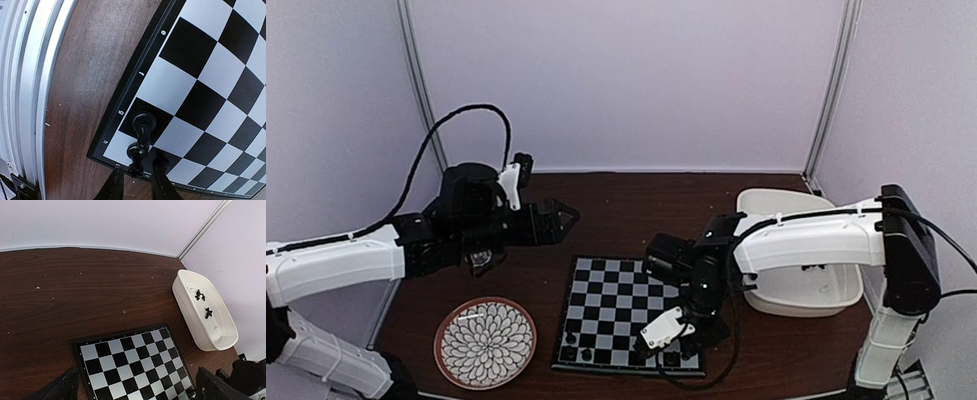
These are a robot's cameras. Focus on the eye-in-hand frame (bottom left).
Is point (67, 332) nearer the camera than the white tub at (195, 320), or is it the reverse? Point (67, 332)
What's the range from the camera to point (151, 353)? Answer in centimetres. 34.0 centimetres
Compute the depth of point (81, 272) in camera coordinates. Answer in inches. 15.9 inches
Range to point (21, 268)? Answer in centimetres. 30.5 centimetres
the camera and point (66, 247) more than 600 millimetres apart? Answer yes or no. No
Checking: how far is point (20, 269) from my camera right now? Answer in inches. 11.9 inches
